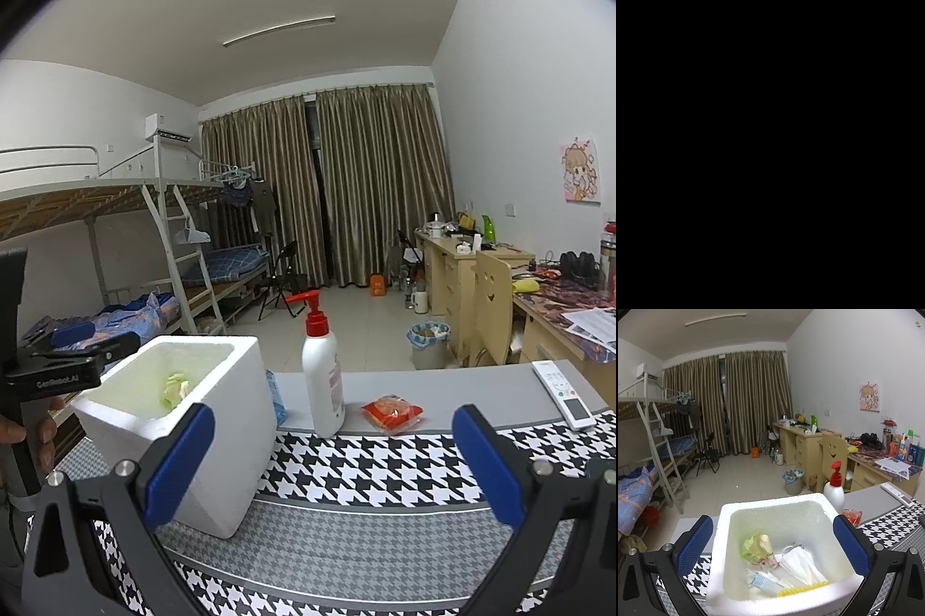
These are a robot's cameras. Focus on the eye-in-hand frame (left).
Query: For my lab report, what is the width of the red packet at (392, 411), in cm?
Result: about 6.3 centimeters
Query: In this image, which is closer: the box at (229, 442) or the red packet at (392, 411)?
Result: the box
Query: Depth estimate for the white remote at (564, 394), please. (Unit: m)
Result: about 0.344 meters
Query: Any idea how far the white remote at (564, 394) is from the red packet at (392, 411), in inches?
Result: about 11.5 inches
